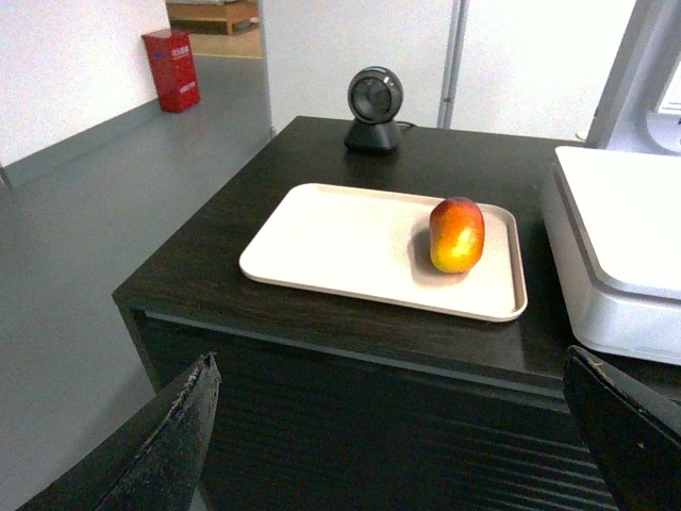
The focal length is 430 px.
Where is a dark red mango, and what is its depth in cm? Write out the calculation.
Position in the image: (457, 235)
Endpoints: (430, 235), (484, 235)
Size in pixels = 484 - 430 = 54 px
True size: about 5.6 cm
Depth = focal length * true size / size in pixels = 430 * 5.6 / 54 = 44.6 cm
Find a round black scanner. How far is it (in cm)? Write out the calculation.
Position in the image: (375, 106)
Endpoints: (372, 153), (376, 66)
Size in pixels = sqrt((376 - 372)^2 + (153 - 66)^2) = 87 px
True size: about 13.8 cm
Depth = focal length * true size / size in pixels = 430 * 13.8 / 87 = 68.2 cm
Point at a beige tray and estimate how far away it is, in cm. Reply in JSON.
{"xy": [341, 240], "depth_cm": 51.7}
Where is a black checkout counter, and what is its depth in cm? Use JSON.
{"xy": [351, 416], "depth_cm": 43.8}
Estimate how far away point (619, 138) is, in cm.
59.3
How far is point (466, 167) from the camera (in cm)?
69.9
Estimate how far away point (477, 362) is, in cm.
37.1
